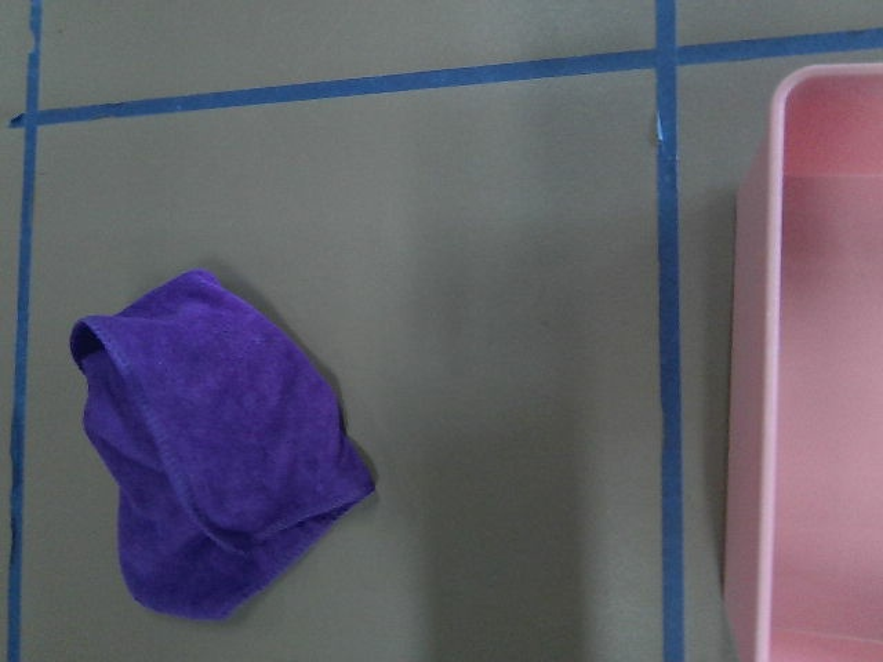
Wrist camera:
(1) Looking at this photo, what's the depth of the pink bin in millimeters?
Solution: 307 millimeters.
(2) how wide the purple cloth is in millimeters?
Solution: 139 millimeters.
